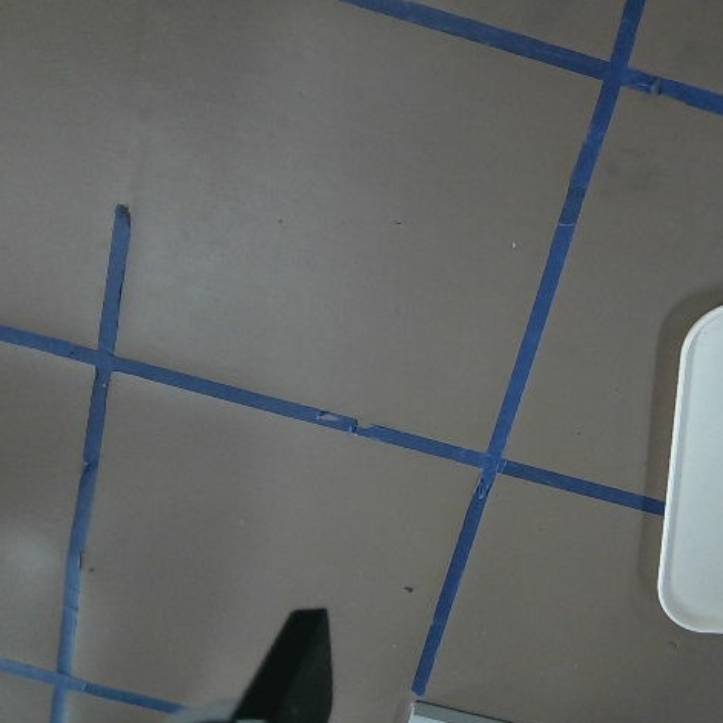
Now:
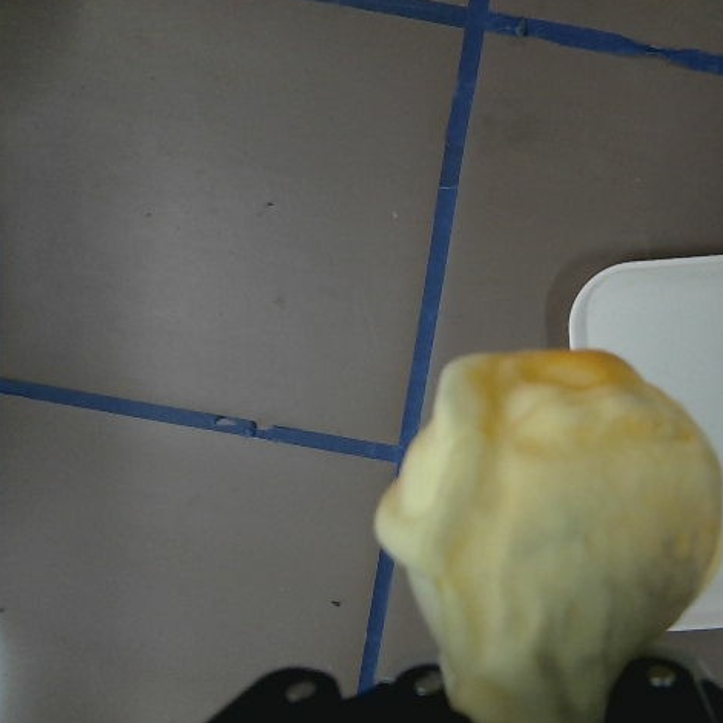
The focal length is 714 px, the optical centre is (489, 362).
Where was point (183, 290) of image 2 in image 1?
[305, 294]
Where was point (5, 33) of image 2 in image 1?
[163, 34]
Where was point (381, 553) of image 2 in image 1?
[457, 547]
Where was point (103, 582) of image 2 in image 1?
[193, 553]
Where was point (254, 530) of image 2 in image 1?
[342, 518]
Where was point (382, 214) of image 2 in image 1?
[502, 242]
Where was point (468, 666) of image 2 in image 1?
moved
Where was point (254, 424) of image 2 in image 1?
[354, 421]
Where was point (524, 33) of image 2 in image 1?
[658, 91]
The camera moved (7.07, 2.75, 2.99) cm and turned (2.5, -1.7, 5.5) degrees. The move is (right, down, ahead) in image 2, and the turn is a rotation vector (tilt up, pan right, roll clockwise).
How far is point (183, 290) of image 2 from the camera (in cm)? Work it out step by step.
Match in image 1: (305, 294)
Lens distortion: small
Without the rotation = (305, 294) rotated by (-2.5, 1.7, -5.5) degrees = (324, 342)
Parallax in x = 324 - 183 = 141 px
Pixels from centre = 324 - 489 = -165 px
Depth = (focal length · move right - pixels from centre · move ahead) / parallax = (714 · 7.07 - (-165) · 2.99) / 141 = (5047.98 - (-493.35)) / 141 = 5541.33 / 141 = 39.3 cm
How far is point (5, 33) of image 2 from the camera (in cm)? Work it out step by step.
Match in image 1: (163, 34)
Lens distortion: small
Without the rotation = (163, 34) rotated by (-2.5, 1.7, -5.5) degrees = (166, 106)
Parallax in x = 166 - 5 = 161 px
Pixels from centre = 166 - 489 = -323 px
Depth = (focal length · move right - pixels from centre · move ahead) / parallax = (714 · 7.07 - (-323) · 2.99) / 161 = (5047.98 - (-965.77)) / 161 = 6013.75 / 161 = 37.4 cm
